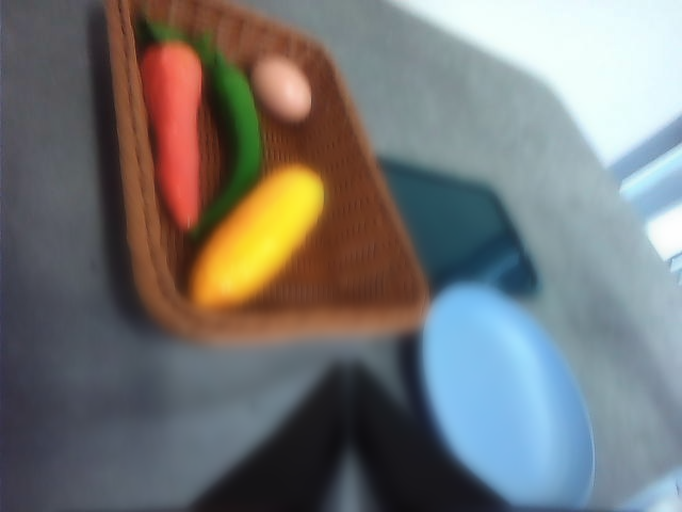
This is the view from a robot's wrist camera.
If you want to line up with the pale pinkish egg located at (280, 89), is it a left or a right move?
left
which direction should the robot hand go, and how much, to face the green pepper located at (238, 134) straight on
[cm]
left by 8.2, up by 3.0
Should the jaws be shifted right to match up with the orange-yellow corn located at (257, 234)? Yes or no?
No.
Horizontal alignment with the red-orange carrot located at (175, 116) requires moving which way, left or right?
left
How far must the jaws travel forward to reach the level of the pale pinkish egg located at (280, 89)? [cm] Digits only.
33.3
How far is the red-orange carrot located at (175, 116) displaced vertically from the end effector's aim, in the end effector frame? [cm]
up by 4.5
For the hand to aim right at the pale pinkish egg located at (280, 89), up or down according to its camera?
up
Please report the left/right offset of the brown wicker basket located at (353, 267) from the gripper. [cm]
right by 0.2
